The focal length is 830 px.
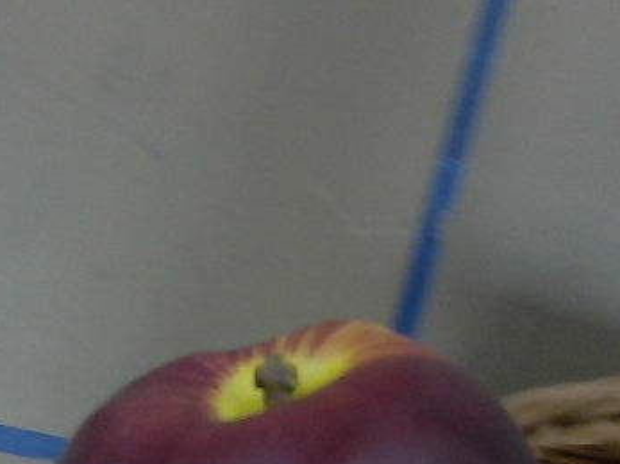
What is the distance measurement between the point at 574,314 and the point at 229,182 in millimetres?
140

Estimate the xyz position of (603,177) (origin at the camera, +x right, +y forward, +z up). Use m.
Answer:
(0.109, 0.323, 0.020)

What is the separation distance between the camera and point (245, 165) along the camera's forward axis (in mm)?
300

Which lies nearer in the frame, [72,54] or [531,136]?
[72,54]

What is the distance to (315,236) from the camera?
306 mm

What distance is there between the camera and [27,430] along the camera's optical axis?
0.293 meters

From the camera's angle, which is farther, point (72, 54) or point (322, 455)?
point (72, 54)

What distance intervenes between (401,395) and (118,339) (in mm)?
171

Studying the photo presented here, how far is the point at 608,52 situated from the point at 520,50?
3.4 cm

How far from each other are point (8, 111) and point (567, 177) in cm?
20.6

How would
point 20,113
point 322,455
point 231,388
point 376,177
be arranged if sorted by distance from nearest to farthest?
point 322,455 → point 231,388 → point 20,113 → point 376,177

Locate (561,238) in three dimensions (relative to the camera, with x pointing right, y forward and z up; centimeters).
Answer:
(9.4, 32.2, -0.2)

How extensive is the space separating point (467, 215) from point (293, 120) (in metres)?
0.074

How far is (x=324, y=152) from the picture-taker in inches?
11.98

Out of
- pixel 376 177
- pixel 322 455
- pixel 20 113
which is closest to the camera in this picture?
pixel 322 455

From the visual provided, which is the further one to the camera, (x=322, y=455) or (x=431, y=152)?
(x=431, y=152)

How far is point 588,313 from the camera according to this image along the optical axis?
12.86 inches

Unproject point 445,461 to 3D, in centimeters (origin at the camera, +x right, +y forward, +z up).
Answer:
(2.2, 14.1, -3.8)

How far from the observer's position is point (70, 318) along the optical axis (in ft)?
0.961

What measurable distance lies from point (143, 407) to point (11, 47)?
17.3 centimetres

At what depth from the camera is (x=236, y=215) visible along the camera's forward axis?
300mm

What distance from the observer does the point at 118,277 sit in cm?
29.5

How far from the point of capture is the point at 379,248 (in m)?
0.311
